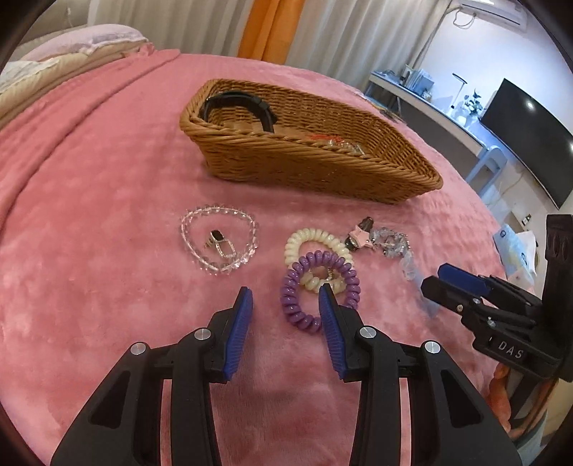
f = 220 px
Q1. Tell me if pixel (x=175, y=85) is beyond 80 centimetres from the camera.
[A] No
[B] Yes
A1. A

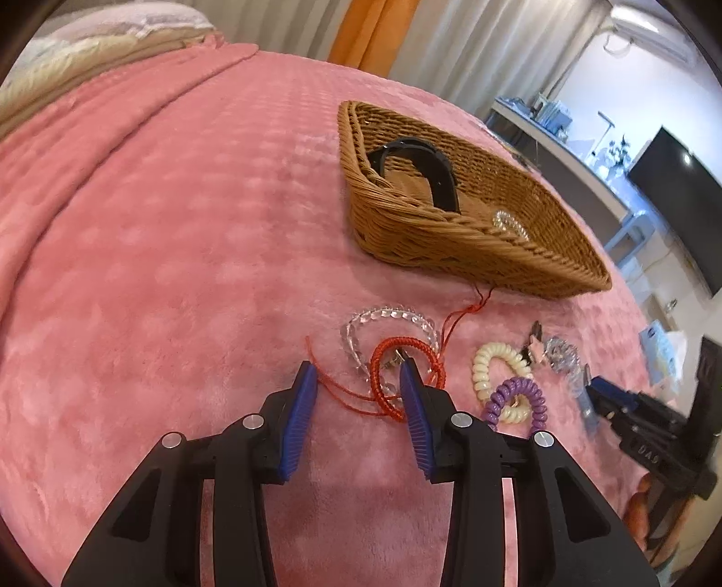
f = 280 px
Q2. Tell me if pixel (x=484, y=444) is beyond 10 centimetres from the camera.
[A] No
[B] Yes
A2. A

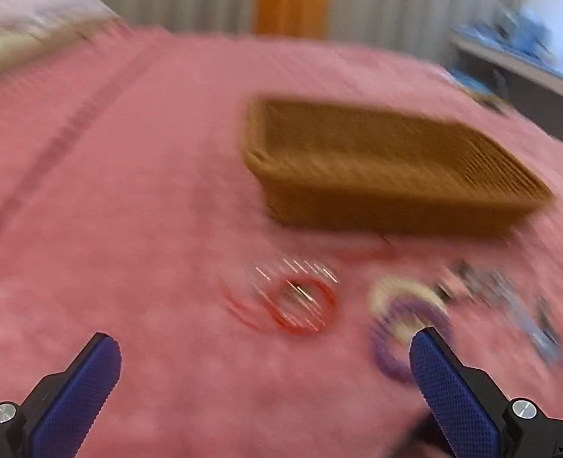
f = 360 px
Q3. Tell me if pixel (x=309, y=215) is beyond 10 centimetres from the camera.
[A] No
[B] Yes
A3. B

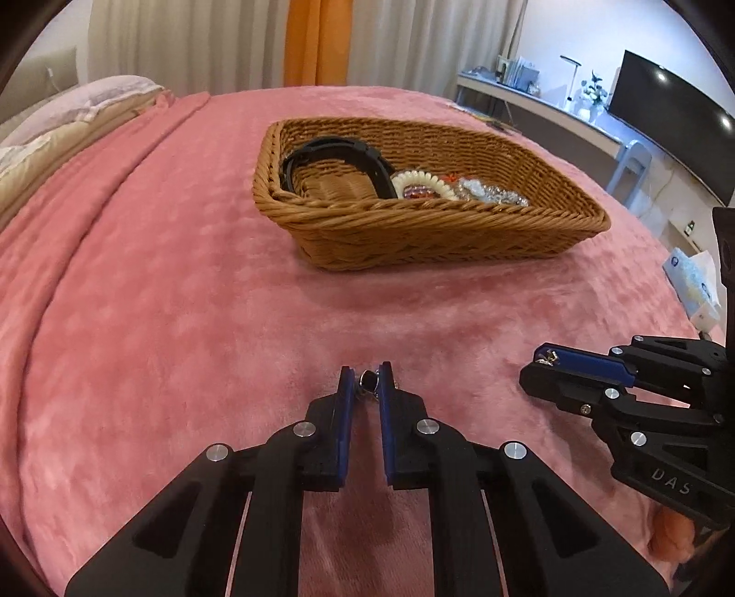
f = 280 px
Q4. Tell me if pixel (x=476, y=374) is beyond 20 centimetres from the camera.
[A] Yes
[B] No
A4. B

